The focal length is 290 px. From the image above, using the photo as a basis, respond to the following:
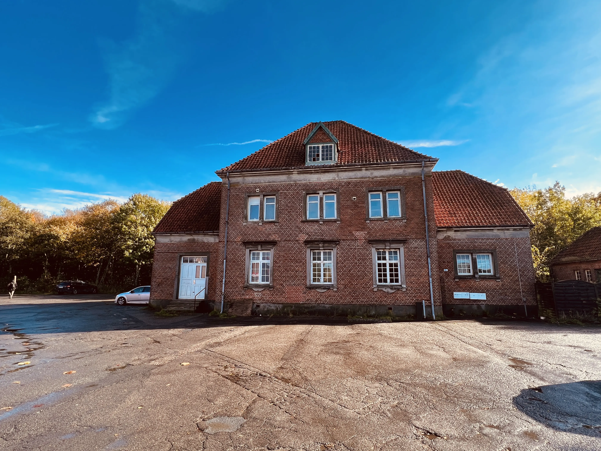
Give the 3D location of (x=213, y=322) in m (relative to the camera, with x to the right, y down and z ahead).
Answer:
(-3.83, 4.27, 12.80)

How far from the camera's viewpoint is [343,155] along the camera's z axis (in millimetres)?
16328

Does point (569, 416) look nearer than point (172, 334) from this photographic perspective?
Yes

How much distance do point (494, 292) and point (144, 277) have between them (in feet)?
118

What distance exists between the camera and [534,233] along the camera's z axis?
85.5ft

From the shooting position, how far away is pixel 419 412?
4160mm

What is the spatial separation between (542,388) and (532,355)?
2.70 meters

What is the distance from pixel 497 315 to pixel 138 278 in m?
36.3

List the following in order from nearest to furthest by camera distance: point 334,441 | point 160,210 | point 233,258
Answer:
point 334,441
point 233,258
point 160,210

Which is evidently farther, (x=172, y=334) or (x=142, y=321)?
(x=142, y=321)

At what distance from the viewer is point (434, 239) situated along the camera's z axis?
47.4 ft

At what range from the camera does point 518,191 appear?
2989 centimetres

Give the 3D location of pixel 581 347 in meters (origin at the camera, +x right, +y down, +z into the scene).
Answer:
(7.92, 3.42, 8.19)

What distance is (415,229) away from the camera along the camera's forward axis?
14.7 metres

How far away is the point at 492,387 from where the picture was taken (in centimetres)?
516

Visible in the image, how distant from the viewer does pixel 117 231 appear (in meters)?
34.1

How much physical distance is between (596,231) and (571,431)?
22045mm

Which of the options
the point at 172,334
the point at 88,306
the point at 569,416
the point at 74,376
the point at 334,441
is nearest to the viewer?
the point at 334,441

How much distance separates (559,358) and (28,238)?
48.1 meters

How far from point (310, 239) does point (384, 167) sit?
5.41m

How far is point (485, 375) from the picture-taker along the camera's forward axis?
18.9ft

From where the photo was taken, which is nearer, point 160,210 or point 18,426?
point 18,426

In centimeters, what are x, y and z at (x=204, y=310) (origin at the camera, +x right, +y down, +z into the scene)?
(-532, 471, 1619)
